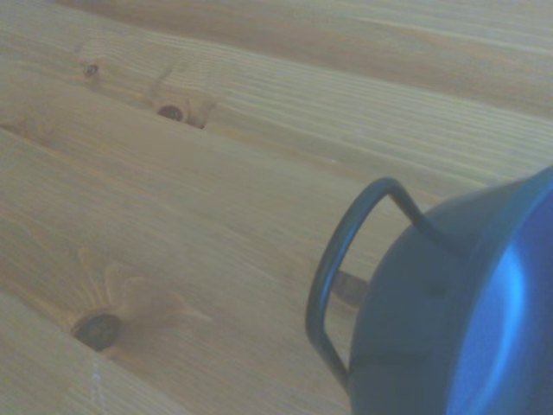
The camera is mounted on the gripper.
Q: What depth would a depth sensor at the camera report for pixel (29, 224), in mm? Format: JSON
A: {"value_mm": 333}
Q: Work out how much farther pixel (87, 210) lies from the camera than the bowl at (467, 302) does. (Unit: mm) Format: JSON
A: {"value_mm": 200}
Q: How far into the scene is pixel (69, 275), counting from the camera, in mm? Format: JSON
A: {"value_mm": 309}
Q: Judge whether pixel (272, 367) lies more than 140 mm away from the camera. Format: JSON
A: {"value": true}
